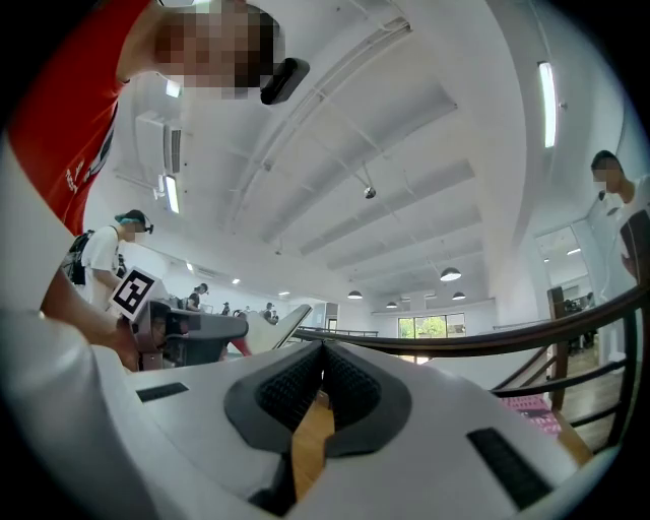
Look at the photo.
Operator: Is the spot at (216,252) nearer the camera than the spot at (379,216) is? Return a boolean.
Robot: false
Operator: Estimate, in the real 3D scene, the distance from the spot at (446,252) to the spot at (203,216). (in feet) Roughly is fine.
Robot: 25
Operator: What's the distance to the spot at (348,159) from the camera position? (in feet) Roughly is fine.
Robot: 8
